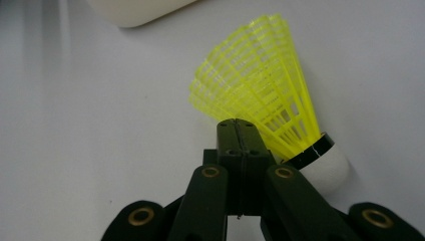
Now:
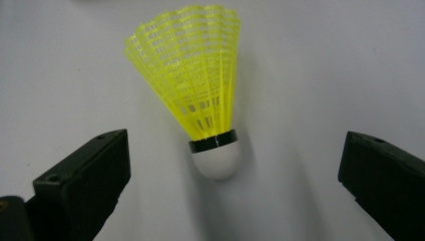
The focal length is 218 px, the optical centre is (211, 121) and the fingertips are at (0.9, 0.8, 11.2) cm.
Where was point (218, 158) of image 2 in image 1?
[328, 167]
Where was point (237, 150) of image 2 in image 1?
[340, 154]
